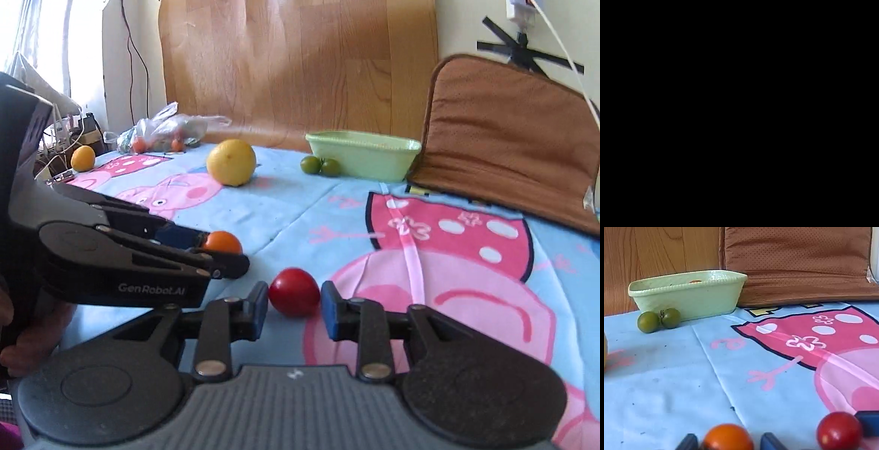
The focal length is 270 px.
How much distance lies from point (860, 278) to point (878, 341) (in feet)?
1.16

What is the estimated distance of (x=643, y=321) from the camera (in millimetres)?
323

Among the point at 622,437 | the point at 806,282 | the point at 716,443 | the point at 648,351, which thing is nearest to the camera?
the point at 716,443

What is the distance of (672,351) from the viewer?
0.906ft

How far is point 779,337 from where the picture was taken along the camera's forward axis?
30.0 centimetres

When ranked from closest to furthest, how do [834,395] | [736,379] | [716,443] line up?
[716,443] → [834,395] → [736,379]

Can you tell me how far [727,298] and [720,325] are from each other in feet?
0.19

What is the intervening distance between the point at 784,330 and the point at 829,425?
17.5 centimetres

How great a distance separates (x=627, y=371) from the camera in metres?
0.24

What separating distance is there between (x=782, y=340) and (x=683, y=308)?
0.474ft

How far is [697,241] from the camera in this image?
488 mm

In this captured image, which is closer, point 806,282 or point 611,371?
point 611,371

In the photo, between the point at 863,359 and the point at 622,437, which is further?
the point at 863,359

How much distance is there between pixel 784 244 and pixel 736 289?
0.709 ft

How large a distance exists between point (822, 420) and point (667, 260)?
0.43 meters

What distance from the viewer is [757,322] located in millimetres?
348

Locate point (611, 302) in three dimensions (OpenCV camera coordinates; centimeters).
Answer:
(-24.2, -7.4, 46.2)

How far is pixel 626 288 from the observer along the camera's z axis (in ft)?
1.55

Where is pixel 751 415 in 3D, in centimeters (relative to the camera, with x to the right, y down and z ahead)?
(0.8, 5.4, 18.4)

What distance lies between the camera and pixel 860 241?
0.58m

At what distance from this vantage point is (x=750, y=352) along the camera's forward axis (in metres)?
0.27

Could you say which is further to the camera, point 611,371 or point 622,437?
point 611,371

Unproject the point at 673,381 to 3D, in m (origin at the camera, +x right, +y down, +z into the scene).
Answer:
(-0.059, 0.037, 0.224)
